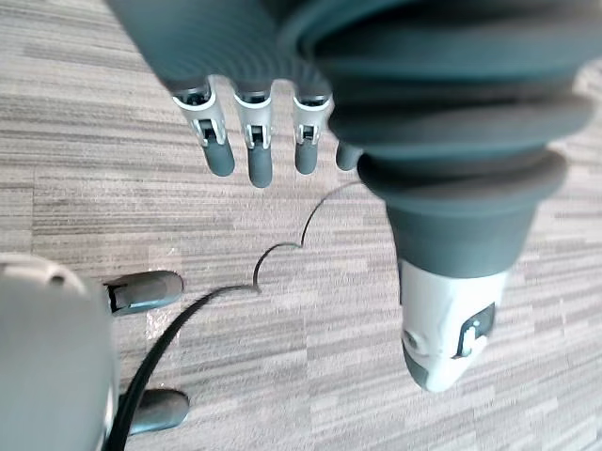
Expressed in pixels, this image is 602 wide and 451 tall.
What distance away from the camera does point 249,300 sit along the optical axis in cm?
62.3

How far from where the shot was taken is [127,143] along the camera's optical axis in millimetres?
561

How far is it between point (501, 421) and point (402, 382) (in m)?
0.416

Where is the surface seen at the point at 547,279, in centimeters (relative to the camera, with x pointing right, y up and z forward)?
(88.5, -17.2, 104.6)

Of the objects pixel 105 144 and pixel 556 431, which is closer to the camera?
pixel 105 144

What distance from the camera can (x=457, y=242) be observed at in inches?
2.56

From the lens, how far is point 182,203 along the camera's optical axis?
581 millimetres

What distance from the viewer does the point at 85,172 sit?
53.2 cm

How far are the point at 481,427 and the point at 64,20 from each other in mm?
1419

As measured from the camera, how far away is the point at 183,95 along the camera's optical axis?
112mm

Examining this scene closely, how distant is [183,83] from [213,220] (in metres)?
0.525

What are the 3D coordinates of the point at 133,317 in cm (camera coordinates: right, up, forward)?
(-32.4, -15.6, 52.7)

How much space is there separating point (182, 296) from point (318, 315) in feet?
0.991

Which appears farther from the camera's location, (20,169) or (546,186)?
(20,169)

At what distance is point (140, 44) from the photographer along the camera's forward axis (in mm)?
74

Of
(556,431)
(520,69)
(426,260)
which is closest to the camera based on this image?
(520,69)

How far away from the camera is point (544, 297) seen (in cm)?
102.1

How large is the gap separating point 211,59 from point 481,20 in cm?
6.8

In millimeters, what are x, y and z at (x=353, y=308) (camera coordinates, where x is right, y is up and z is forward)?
(113, -189, 709)

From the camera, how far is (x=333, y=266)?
27.66 inches

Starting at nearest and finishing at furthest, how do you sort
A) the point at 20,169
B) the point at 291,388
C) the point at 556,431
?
the point at 20,169 → the point at 291,388 → the point at 556,431

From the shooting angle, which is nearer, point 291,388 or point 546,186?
point 546,186

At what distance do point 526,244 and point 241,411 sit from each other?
106.6 cm
